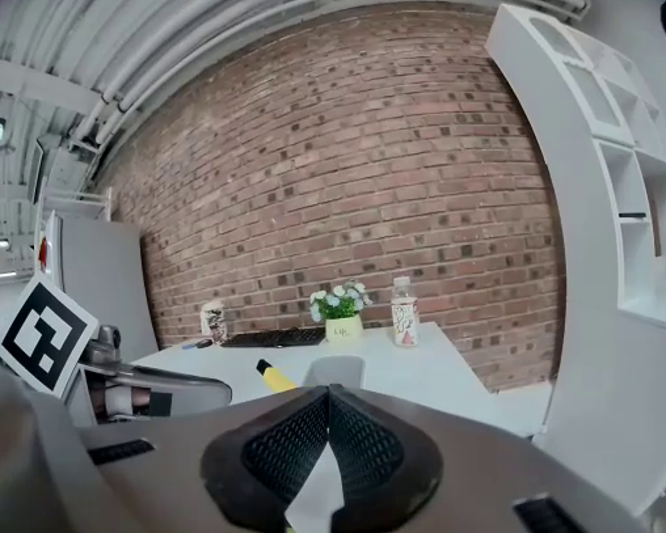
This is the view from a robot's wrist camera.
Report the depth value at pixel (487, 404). 200 mm
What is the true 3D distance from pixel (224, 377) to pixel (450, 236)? 823 mm
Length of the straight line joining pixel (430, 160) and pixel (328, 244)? 487 mm
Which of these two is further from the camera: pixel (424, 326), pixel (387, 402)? pixel (424, 326)
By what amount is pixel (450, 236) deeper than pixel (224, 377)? 205 mm
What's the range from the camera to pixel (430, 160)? 648 mm
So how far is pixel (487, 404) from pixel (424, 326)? 383 mm
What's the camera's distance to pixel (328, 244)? 734 mm
